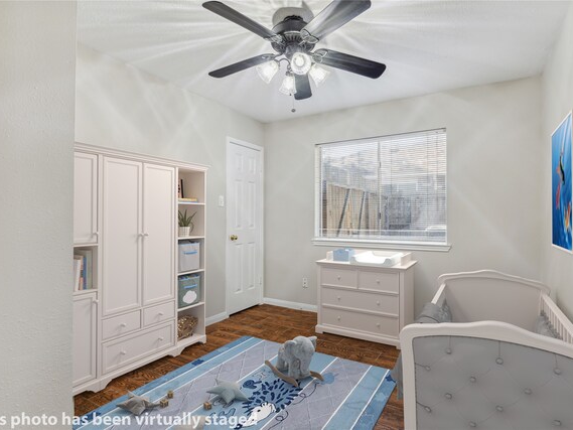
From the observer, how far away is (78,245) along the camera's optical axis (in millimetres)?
2202

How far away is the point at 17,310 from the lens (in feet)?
2.14

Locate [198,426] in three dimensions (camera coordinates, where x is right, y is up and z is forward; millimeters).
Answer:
(-487, -1178, 1859)

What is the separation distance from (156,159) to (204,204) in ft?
2.17

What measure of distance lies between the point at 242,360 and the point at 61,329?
7.37 ft

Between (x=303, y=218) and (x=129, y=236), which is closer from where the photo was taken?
(x=129, y=236)

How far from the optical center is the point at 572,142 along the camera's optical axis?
168 cm

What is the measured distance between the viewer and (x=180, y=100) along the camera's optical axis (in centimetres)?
334

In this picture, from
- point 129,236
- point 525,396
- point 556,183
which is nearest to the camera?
point 525,396

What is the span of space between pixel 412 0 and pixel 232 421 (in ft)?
8.78

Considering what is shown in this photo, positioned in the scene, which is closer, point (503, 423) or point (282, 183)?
point (503, 423)

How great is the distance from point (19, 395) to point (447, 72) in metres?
3.36

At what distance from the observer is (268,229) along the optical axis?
4476 millimetres

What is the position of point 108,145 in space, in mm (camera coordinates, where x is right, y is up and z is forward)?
(-1444, 564, 2724)

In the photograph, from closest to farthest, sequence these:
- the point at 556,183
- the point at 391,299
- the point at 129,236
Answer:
the point at 556,183 < the point at 129,236 < the point at 391,299

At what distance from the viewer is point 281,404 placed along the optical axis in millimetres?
2124

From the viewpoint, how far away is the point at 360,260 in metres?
3.38

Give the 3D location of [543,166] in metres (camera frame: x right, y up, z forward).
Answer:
(2.14, 0.40, 2.71)

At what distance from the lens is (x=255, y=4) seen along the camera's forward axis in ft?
6.50

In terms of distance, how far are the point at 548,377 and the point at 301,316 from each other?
3018 millimetres

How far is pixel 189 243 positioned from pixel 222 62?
63.4 inches

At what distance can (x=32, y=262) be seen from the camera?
0.68 m

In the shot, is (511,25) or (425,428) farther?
(511,25)
